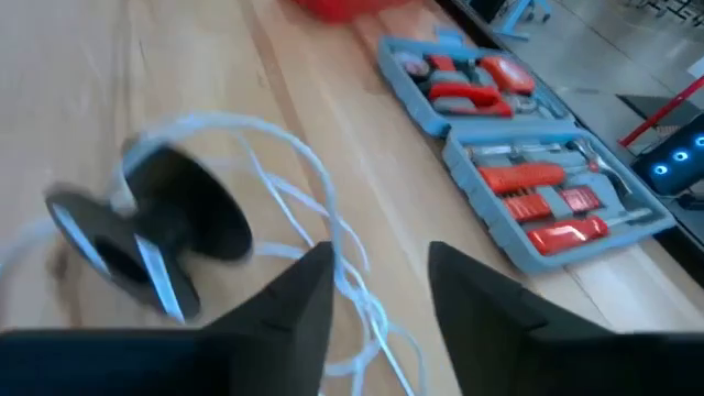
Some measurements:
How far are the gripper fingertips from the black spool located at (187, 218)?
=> about 3 in
